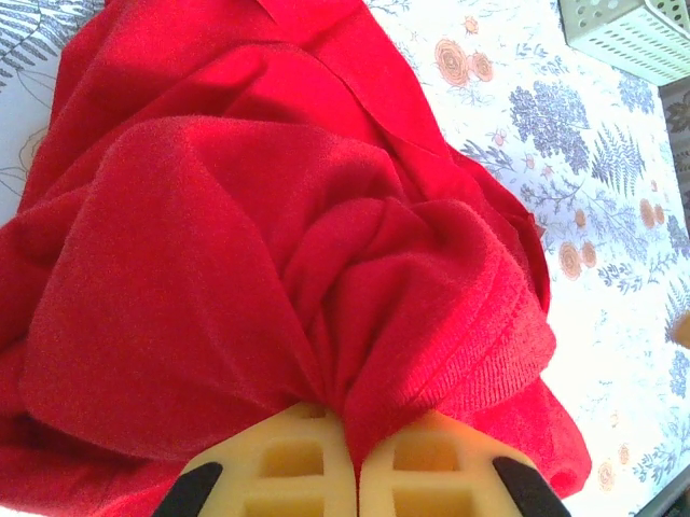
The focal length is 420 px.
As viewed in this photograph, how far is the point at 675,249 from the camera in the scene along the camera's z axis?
1.868ft

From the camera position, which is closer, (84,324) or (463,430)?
(463,430)

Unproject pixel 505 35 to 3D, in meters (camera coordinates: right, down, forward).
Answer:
(0.151, -0.217, 0.402)

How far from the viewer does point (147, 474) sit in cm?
13.8

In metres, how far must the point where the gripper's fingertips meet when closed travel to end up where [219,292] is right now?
0.04

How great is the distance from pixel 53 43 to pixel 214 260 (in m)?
0.17

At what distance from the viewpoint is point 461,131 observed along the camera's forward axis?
1.121 ft

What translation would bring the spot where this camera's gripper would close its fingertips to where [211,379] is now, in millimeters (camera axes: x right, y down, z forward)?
(-34, -6, 4)

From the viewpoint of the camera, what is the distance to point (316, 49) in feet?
0.77

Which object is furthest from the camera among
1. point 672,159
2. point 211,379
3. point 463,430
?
point 672,159

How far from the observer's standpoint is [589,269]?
42.7cm

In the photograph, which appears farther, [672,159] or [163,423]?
[672,159]

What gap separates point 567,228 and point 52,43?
16.68 inches

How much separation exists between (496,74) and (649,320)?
1.126 ft

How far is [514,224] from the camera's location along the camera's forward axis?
291 mm

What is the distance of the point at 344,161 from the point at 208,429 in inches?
3.46

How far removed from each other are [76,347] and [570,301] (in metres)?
0.40

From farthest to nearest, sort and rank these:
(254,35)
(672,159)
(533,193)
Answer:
1. (672,159)
2. (533,193)
3. (254,35)

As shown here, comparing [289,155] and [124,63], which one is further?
[124,63]

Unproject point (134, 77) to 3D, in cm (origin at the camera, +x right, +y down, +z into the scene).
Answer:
(-9.3, -7.9, 18.1)

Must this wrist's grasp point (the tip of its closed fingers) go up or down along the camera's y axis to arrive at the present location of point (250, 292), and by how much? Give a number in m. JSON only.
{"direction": "up", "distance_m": 0.027}

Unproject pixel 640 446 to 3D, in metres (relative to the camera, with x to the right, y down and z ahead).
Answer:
(0.305, 0.196, 0.433)

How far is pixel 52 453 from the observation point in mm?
139

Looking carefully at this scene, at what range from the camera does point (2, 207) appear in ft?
0.55

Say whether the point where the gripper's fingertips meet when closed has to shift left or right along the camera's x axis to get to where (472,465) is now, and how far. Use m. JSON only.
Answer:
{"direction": "right", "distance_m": 0.017}

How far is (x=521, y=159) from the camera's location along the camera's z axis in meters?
0.39
